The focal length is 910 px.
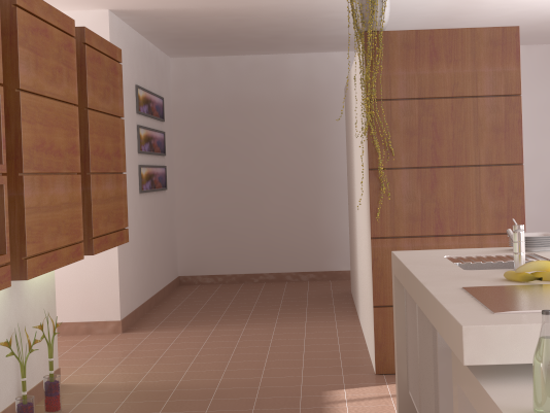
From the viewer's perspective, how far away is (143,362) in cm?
599

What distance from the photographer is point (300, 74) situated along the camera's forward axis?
9978mm

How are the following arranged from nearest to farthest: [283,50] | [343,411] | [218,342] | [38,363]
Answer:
1. [343,411]
2. [38,363]
3. [218,342]
4. [283,50]

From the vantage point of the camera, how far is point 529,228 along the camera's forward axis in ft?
32.6

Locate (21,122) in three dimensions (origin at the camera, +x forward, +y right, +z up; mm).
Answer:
(3718, -1023, 341)

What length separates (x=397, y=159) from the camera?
17.3ft

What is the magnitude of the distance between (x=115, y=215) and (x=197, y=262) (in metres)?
4.75

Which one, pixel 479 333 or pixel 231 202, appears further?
pixel 231 202

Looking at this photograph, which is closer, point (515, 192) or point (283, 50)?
point (515, 192)

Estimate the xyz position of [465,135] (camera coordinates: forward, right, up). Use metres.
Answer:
(5.25, 1.10, 0.41)

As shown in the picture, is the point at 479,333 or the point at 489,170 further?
the point at 489,170

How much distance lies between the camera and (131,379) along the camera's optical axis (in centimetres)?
549

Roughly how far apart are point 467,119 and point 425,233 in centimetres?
70

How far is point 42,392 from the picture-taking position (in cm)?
509

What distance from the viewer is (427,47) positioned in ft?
17.2

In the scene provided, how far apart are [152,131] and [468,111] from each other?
4.19 metres

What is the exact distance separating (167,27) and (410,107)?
11.0 ft

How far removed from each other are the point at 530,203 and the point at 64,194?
6.77m

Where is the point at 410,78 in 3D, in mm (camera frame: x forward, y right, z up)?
(5253, 785, 740)

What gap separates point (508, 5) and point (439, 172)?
272 centimetres

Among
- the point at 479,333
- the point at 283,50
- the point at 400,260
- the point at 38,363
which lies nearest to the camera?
the point at 479,333

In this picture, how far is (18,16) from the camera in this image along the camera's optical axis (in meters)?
3.71

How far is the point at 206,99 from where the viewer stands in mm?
10036
